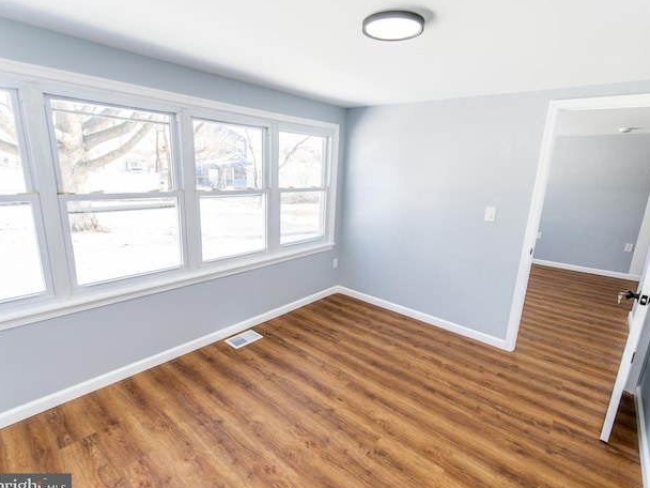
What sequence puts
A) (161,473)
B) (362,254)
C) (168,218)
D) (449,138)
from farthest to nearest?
1. (362,254)
2. (449,138)
3. (168,218)
4. (161,473)

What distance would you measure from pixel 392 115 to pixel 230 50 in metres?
1.95

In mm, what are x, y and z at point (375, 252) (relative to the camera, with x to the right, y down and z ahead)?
(621, 96, 3869)

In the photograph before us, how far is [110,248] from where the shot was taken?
2326mm

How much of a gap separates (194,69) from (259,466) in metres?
2.71

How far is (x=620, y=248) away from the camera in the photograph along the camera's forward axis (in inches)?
203

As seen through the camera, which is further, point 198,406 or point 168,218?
point 168,218

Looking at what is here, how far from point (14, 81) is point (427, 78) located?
8.47 feet

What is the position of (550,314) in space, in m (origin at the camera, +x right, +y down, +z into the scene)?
(2.74, 0.85, 3.84)

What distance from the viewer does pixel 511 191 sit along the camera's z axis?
2.81 meters

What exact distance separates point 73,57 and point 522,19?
243cm

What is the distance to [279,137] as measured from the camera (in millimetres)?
3243

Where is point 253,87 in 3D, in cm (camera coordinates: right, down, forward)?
(-63, -139, 284)

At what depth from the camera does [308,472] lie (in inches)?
68.3

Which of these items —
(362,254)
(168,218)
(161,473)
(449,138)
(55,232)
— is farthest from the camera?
(362,254)

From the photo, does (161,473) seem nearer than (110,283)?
Yes

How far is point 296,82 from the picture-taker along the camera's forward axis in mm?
2729

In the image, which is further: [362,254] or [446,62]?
[362,254]

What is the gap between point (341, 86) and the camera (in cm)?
275

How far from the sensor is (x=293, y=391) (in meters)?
2.38

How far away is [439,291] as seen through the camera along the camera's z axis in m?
3.40

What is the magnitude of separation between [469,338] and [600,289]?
3.05m

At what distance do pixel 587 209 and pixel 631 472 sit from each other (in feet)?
16.2
